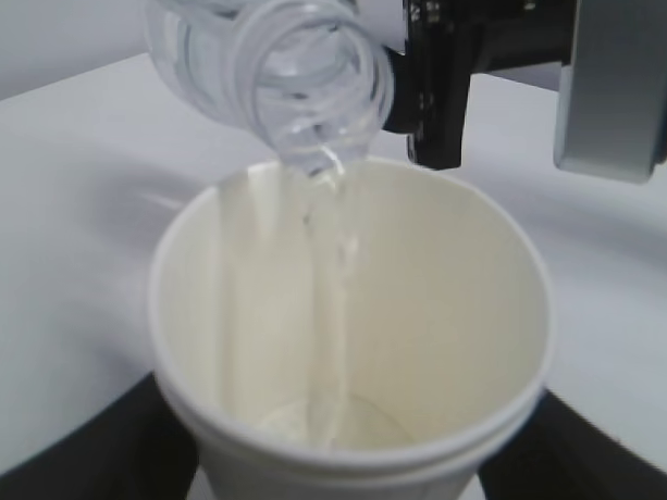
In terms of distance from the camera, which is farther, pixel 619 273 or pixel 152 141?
pixel 152 141

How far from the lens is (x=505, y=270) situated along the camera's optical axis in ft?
0.357

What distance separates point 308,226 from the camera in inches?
5.12

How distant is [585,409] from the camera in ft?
0.710

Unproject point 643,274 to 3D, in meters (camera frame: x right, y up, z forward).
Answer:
(0.171, -0.013, 0.298)

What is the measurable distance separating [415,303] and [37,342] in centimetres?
15.8

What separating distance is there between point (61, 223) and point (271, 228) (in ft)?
0.651

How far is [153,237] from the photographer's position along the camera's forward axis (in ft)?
0.907

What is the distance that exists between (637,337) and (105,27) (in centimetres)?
47.2

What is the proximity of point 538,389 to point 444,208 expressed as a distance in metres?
0.046

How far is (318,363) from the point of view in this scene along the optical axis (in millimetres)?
160

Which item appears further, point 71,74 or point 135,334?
point 71,74

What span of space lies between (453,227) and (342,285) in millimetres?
36

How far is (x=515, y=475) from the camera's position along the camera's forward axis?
96mm

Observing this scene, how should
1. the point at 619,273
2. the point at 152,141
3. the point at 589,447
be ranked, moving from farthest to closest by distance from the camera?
the point at 152,141 → the point at 619,273 → the point at 589,447

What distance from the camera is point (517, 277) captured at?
106 millimetres

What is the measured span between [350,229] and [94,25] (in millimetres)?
433

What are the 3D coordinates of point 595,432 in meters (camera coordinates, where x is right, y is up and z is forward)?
(0.041, -0.028, 0.085)

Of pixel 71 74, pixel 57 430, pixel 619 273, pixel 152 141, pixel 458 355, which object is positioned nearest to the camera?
pixel 458 355

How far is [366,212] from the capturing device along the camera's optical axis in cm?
13.0

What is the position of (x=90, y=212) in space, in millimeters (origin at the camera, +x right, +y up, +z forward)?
(-130, 20, 288)

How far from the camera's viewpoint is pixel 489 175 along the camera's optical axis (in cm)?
37.7

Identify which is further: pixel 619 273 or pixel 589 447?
pixel 619 273
